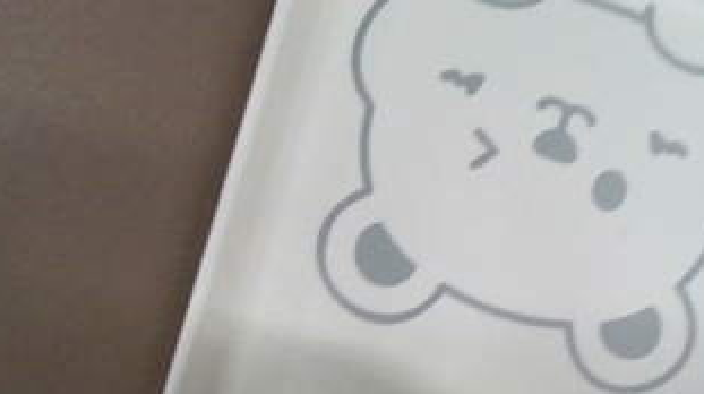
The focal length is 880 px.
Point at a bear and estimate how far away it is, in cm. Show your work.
Location: (546, 173)
Endpoints: (492, 315), (597, 0)
Size in the image = √((597 - 492)² + (315 - 0)²) = 332 px
Actual size ≈ 7.8 cm
Distance = focal length × actual size / size in the image = 880 × 7.8 / 332 = 20.7 cm
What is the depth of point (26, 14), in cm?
19.9
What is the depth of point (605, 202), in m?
0.208
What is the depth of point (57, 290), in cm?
20.5
